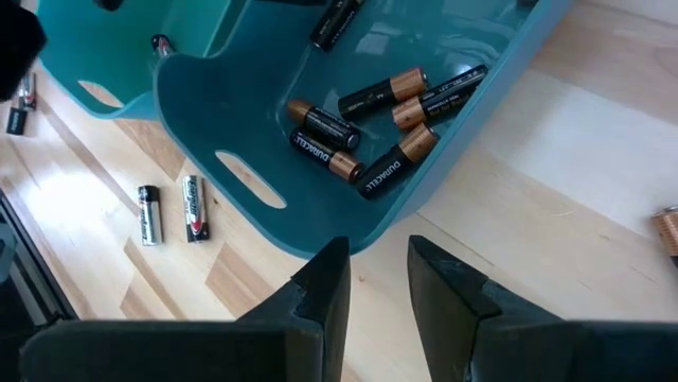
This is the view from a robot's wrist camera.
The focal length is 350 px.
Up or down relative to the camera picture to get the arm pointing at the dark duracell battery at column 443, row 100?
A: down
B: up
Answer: B
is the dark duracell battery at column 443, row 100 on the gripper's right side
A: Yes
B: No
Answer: A
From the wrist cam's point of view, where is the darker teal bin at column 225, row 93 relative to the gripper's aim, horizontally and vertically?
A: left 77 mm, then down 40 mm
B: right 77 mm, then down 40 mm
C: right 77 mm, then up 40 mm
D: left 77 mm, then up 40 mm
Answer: D
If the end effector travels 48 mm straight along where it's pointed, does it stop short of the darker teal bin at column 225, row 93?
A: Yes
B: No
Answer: A
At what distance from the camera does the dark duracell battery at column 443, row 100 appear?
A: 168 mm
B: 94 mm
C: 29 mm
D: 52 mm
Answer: A
